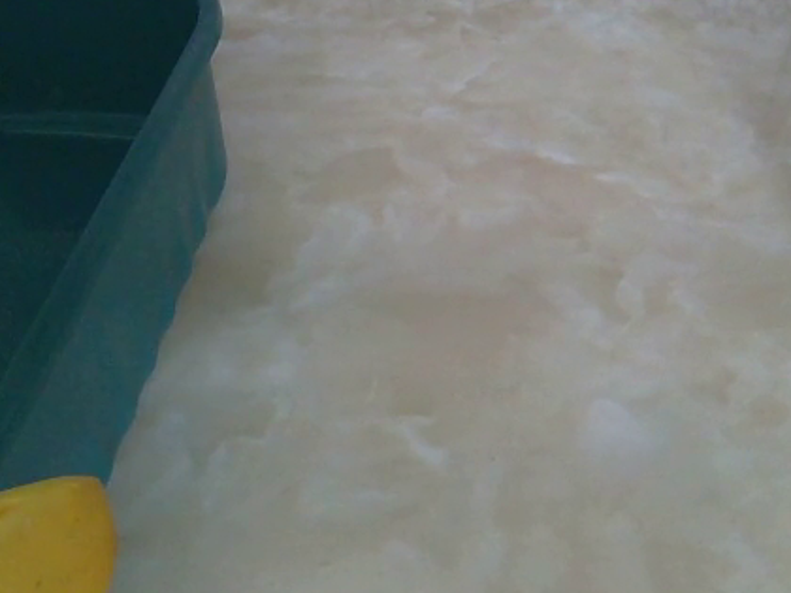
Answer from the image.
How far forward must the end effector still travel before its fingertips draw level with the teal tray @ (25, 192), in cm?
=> about 15.2 cm
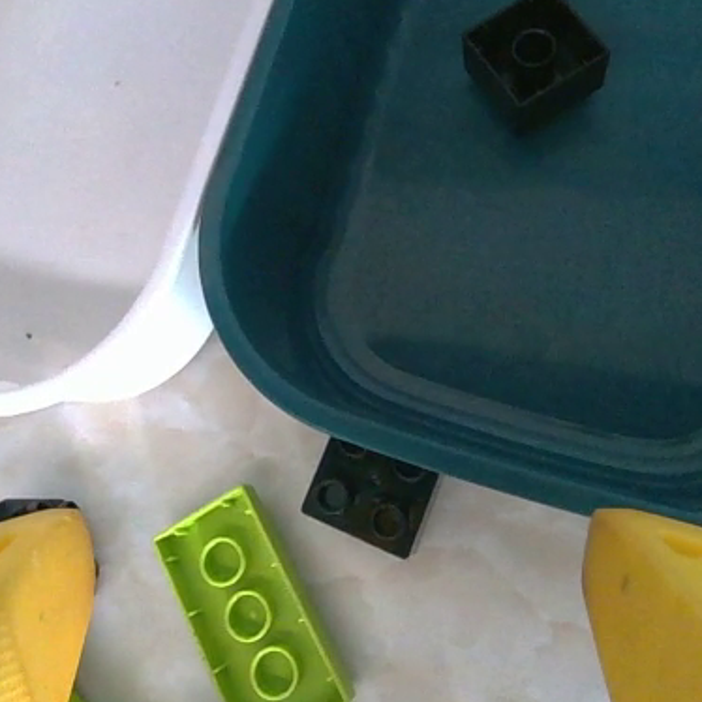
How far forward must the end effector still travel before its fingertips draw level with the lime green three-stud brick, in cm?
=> about 7.2 cm
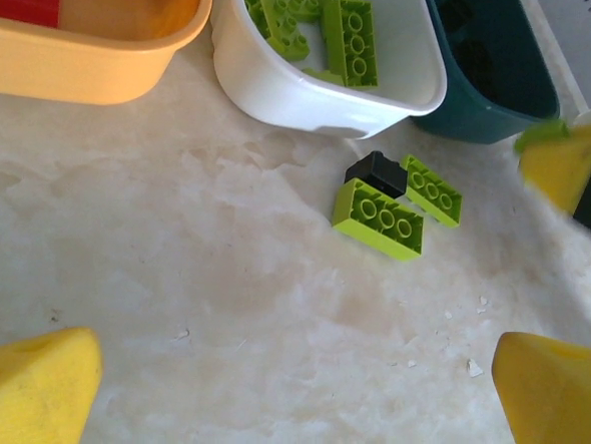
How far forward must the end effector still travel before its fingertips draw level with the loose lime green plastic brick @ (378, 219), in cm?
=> about 16.2 cm
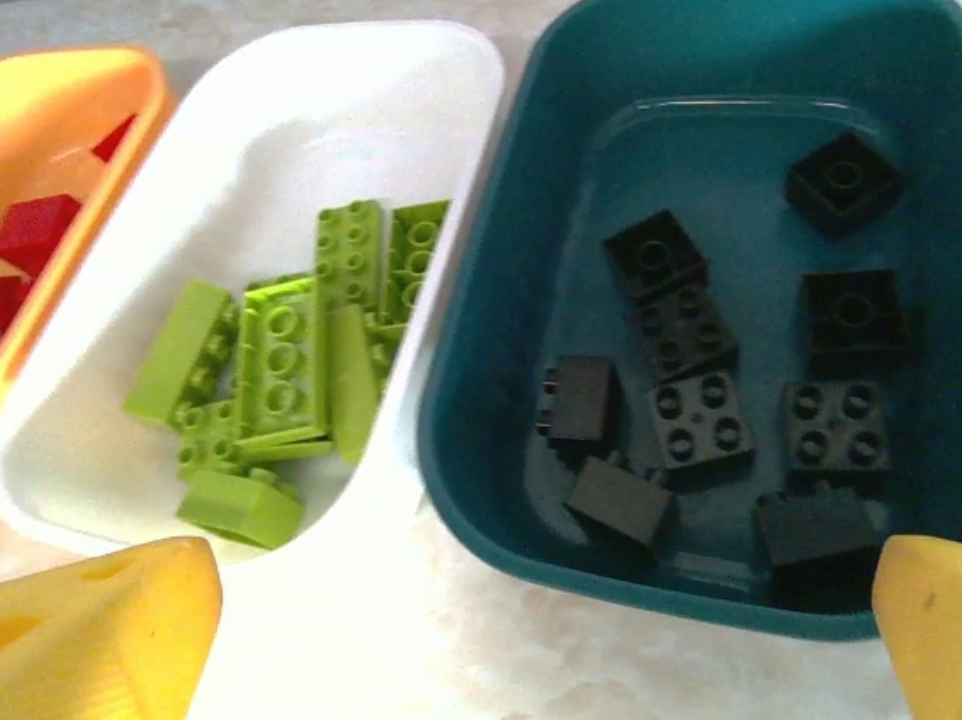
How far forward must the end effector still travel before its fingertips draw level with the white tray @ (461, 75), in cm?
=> about 26.1 cm
